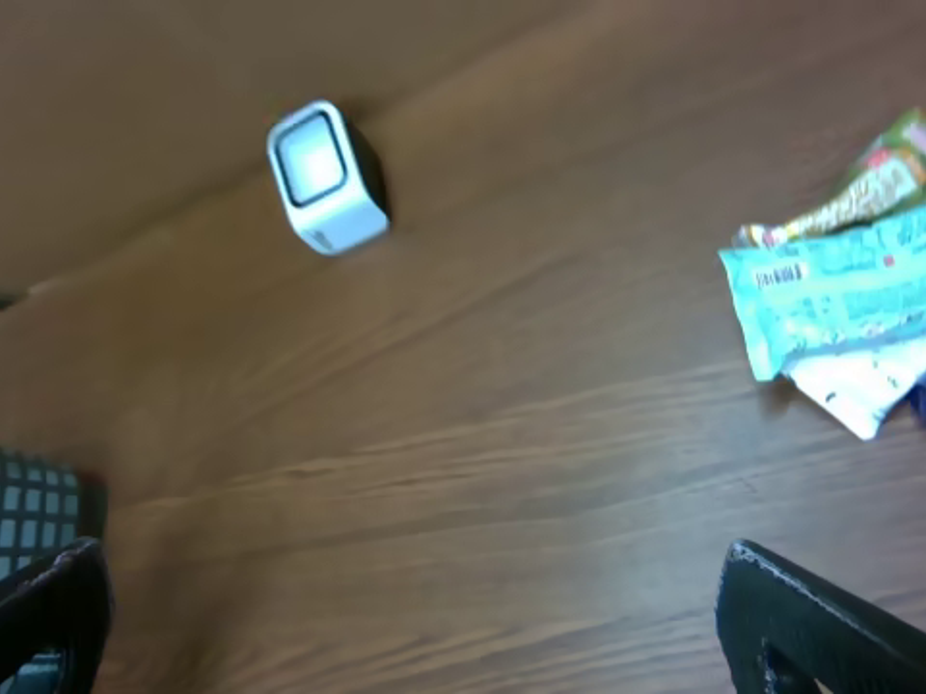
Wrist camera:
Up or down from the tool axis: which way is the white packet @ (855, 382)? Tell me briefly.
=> Go down.
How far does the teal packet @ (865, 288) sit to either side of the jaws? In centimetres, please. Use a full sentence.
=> Lining my fingers up with the teal packet @ (865, 288) takes a sideways move of 26.1 cm right.
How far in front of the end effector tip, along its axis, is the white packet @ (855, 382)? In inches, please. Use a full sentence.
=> The forward offset of the white packet @ (855, 382) from the gripper's fingertips along the tool axis is 10.2 in.
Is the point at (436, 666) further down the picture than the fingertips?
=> Yes.
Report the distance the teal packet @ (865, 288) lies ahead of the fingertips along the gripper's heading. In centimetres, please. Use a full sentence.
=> The teal packet @ (865, 288) lies ahead of the gripper tips, along the gripper axis, by 27.1 cm.
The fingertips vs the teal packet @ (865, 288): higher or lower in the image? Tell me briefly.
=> The fingertips are lower in the image.
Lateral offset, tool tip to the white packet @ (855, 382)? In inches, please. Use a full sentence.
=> For the fingers to line up with the white packet @ (855, 382), the hand should shift 10.4 in right.
